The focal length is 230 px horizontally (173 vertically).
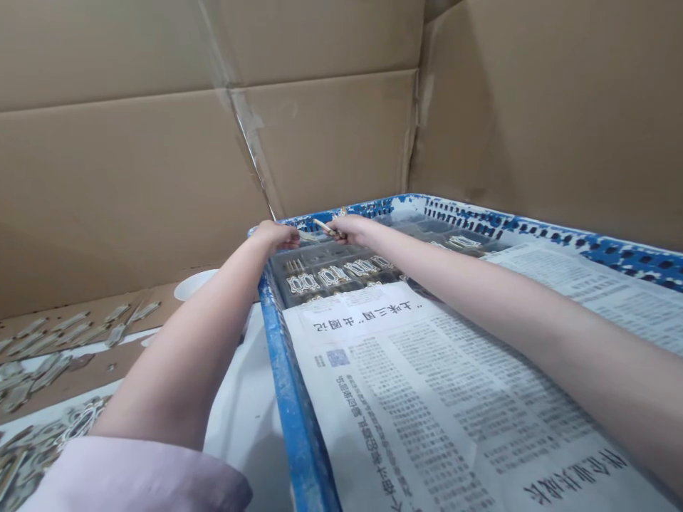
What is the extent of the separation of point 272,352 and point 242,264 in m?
0.12

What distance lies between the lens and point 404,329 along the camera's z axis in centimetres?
24.3

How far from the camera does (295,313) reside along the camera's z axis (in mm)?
251

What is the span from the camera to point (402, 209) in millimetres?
586

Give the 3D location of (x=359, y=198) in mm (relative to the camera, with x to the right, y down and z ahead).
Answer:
(39, -187, 563)

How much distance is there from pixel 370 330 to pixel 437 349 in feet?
0.20

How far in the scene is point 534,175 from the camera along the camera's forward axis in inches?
14.10

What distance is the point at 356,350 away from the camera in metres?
0.22

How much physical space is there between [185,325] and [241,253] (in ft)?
0.38

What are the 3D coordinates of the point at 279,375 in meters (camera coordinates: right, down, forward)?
(-0.047, 0.119, 0.164)

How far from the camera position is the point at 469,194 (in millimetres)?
465

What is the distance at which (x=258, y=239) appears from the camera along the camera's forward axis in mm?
272

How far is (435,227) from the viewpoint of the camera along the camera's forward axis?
1.735ft

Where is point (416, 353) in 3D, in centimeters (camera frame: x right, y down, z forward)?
(6.7, 11.8, 21.8)

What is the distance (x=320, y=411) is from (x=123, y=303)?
55.7 centimetres

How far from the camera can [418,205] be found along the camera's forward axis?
571 mm
